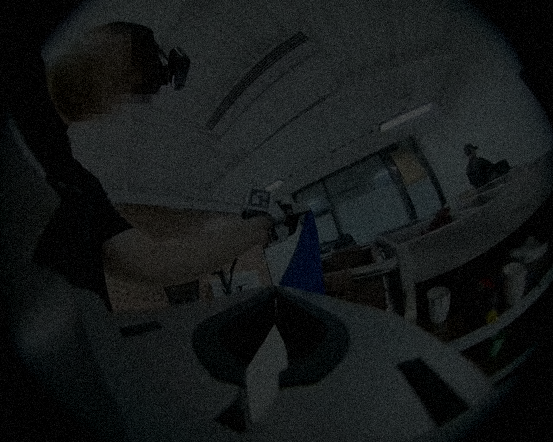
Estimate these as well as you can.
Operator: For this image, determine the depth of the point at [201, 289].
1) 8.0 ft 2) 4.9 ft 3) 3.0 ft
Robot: 1
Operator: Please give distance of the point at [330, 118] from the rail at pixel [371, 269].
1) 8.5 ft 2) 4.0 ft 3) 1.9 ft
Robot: 1
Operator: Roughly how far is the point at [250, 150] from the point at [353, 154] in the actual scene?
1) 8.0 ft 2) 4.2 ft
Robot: 1
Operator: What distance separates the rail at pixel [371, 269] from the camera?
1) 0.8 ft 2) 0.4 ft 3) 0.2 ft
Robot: 1
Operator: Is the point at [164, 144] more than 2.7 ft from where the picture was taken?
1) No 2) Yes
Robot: 2
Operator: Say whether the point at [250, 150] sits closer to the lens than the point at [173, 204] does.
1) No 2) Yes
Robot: 2
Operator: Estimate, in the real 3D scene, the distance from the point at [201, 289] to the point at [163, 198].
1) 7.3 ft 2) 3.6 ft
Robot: 1
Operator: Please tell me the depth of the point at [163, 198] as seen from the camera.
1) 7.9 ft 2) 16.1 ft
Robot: 1
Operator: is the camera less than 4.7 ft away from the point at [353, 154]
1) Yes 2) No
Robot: 2
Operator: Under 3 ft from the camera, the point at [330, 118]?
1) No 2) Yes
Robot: 1
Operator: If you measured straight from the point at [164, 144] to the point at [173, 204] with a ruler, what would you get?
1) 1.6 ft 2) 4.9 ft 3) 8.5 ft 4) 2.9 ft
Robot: 2
